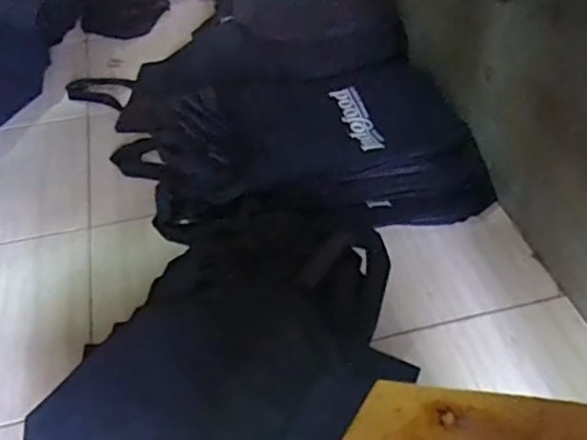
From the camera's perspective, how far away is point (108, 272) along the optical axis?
113.4 centimetres

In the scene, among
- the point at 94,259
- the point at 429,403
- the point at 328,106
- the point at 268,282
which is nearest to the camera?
the point at 429,403

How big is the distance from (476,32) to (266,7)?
592 mm

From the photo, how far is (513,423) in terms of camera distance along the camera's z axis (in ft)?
1.95

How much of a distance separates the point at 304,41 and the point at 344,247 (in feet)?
2.29

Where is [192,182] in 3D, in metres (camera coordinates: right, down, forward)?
(-0.191, -0.072, 1.180)

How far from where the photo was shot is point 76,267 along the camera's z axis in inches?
45.08

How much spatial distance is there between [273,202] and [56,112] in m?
0.70

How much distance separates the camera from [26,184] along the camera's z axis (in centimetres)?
134.0

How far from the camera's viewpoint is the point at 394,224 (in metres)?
1.17

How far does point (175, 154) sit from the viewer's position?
1177 millimetres

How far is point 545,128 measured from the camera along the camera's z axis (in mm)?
1038

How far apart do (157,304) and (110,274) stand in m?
0.27

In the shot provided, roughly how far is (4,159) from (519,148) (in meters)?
1.10

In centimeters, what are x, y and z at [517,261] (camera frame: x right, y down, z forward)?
(40.5, 7.5, 112.0)

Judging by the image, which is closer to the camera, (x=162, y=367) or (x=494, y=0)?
(x=162, y=367)

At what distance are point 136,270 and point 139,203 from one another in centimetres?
18.1

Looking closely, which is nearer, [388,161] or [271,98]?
[388,161]

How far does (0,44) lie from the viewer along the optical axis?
145.8 centimetres

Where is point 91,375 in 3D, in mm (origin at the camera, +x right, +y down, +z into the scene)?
(-268, 206, 821)

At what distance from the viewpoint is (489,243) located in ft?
3.78

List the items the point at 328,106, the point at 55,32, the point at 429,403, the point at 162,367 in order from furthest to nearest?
the point at 55,32 → the point at 328,106 → the point at 162,367 → the point at 429,403

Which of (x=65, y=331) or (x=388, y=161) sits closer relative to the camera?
(x=65, y=331)
